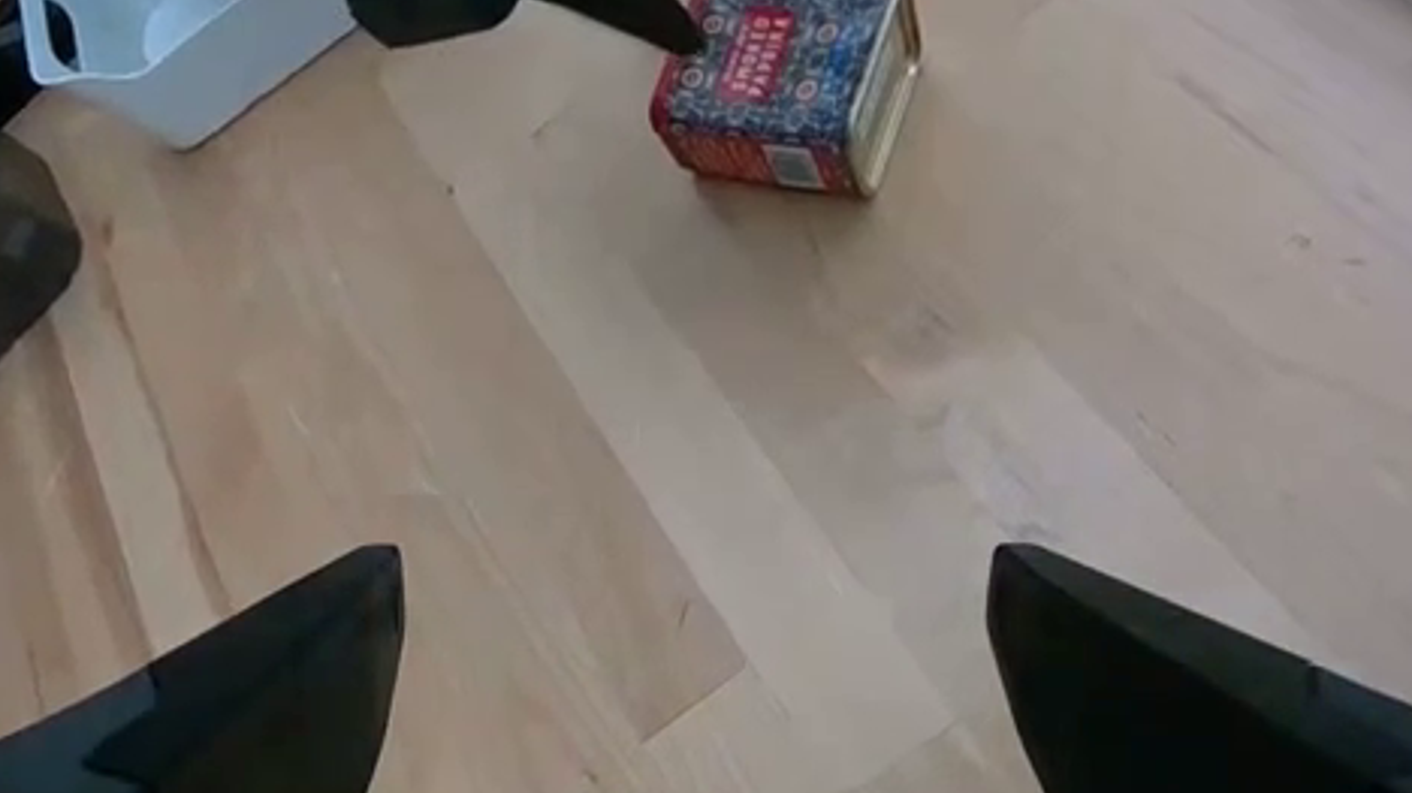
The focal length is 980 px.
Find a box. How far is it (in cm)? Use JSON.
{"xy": [776, 110], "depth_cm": 34.0}
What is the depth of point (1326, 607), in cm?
27.1
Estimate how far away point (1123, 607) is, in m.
0.086
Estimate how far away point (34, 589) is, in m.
0.495
